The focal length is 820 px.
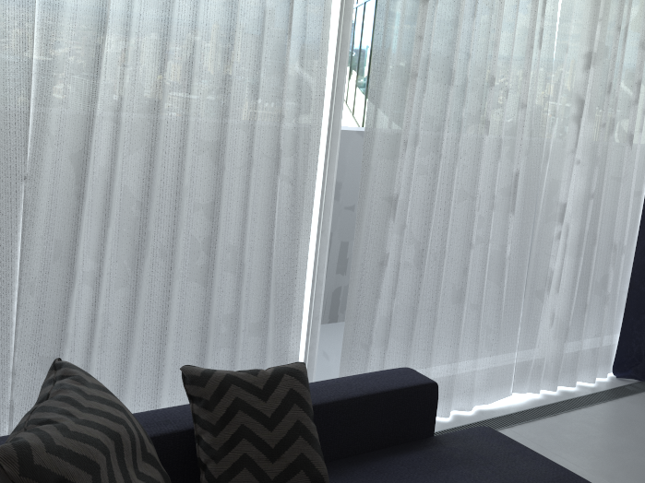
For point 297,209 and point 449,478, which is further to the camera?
point 297,209

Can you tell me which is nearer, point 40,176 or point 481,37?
point 40,176

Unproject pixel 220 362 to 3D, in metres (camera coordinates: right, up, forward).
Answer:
(-0.39, -0.46, 3.23)

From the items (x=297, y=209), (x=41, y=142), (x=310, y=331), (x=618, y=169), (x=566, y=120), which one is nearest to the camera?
(x=41, y=142)

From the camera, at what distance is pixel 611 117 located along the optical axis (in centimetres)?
418

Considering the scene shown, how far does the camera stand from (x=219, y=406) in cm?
238

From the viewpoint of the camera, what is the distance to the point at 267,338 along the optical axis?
3266 mm

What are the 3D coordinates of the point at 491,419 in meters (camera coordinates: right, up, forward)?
(0.81, -0.85, 3.95)

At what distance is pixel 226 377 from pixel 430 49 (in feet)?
5.54

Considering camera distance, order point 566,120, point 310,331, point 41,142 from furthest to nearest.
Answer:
point 566,120 → point 310,331 → point 41,142

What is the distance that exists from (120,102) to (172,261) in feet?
1.97

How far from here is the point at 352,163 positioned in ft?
11.7

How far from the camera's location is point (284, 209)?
3234 millimetres

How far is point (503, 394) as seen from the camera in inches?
163

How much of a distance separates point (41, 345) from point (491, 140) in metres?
2.11

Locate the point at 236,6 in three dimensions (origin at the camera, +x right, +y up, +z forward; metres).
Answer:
(-0.31, 0.83, 2.85)

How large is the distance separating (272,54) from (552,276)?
1.94 metres

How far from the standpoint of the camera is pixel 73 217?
2.71m

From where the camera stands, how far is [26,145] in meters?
2.61

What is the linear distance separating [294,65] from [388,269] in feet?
3.27

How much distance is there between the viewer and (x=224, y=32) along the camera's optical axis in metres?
2.87

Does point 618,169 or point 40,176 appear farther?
point 618,169

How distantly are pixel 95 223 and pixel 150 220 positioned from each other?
19 cm
